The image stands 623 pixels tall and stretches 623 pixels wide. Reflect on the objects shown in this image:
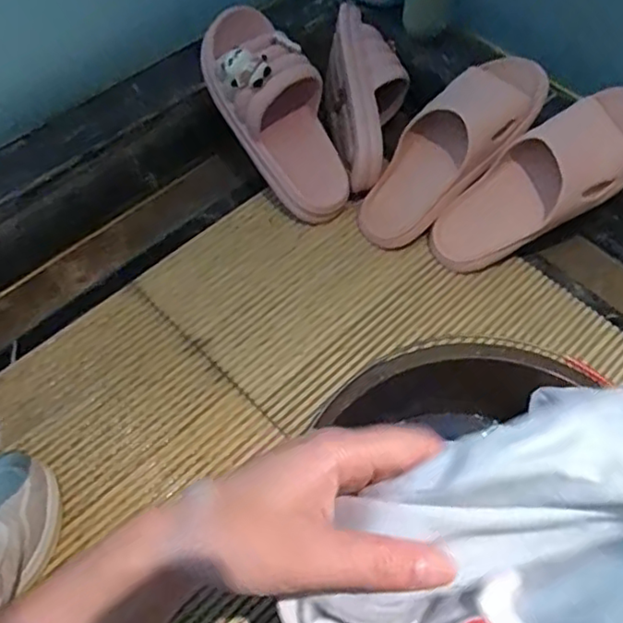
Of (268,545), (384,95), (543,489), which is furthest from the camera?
(384,95)

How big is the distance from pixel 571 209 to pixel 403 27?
298mm

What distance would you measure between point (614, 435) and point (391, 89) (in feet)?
2.064

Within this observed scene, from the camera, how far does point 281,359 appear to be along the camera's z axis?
65.3cm

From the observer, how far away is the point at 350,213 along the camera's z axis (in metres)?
0.737

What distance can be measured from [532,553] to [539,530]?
1.1cm

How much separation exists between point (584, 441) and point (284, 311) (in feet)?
1.617

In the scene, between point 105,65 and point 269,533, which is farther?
point 105,65

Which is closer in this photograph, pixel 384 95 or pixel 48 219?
pixel 48 219

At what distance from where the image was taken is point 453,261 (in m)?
0.703

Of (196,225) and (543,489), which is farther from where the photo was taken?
(196,225)

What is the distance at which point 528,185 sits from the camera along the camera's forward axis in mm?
668

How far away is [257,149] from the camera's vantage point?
2.364 feet

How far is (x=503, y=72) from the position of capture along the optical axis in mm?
699

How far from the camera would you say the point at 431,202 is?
707mm

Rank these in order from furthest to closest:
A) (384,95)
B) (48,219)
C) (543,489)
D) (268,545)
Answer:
(384,95) > (48,219) > (268,545) > (543,489)

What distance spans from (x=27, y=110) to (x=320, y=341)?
1.386 ft

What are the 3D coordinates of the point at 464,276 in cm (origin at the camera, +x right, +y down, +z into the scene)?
(17.7, -4.0, 71.3)

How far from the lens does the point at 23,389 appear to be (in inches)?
24.49

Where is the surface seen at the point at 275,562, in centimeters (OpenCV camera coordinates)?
(-1.4, 9.6, 23.0)

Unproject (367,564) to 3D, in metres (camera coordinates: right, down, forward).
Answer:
(0.022, 0.097, 0.230)

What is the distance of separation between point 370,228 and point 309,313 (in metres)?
0.131

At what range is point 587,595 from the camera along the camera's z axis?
204 millimetres
